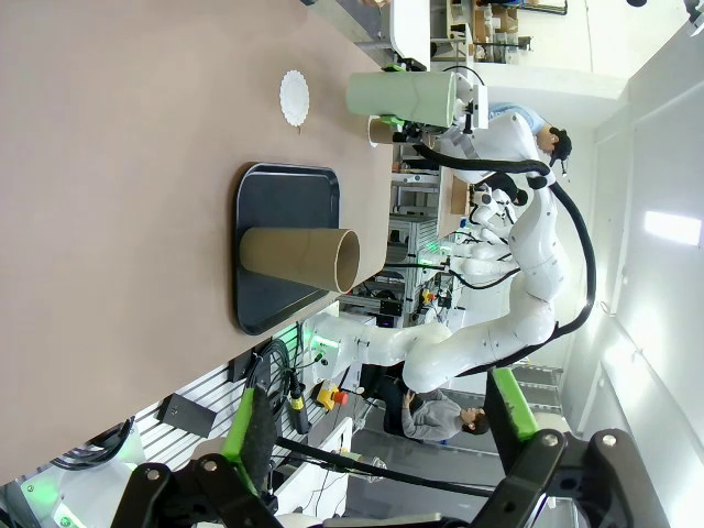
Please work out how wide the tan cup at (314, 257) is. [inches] Around 3 in.
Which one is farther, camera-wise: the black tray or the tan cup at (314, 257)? The black tray.
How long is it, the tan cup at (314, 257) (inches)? Around 7 in.
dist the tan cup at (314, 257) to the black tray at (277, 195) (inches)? Around 7 in.
